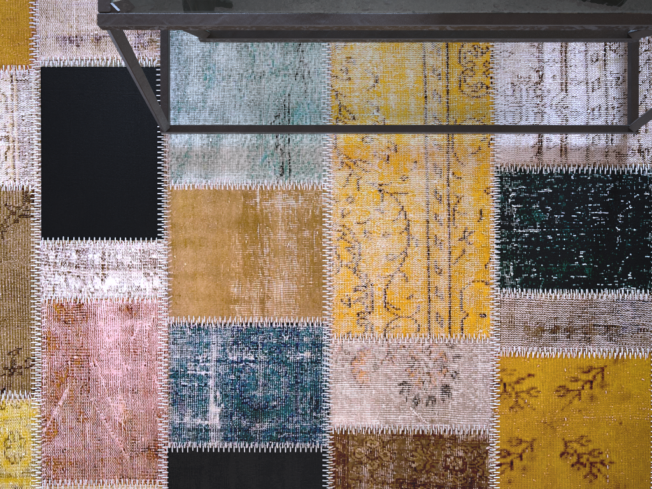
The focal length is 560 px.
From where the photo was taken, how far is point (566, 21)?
2.03 feet

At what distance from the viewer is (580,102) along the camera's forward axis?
1.02m

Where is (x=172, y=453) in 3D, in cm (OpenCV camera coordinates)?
(-28, 37, 102)

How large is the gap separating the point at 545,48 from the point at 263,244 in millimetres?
618

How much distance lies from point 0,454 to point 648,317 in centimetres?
120

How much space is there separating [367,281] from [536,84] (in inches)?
18.4

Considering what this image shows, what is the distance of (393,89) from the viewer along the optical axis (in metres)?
1.02

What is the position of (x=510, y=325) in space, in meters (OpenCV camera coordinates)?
(0.33, 0.14, 1.02)

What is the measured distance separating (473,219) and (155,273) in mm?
583

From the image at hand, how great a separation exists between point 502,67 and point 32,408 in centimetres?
105

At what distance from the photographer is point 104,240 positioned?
1.02m

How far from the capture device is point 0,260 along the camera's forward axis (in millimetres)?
1020

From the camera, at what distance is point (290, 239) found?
1019 mm

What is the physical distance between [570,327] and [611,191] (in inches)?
10.1

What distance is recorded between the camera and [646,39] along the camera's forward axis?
1017 mm

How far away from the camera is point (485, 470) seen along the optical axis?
1022mm

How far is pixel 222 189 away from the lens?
1019 millimetres

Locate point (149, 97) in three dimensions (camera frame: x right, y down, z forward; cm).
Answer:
(-26, -22, 84)
